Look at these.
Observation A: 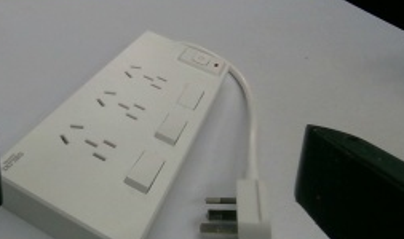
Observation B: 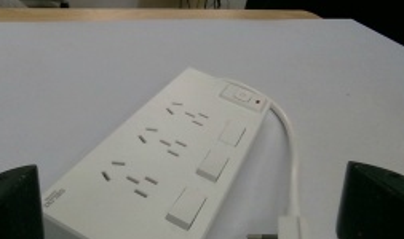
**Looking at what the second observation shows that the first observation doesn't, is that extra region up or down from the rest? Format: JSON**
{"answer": "up"}

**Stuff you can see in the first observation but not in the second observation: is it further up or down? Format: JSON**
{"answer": "down"}

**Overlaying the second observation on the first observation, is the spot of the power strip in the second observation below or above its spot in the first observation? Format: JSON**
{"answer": "below"}

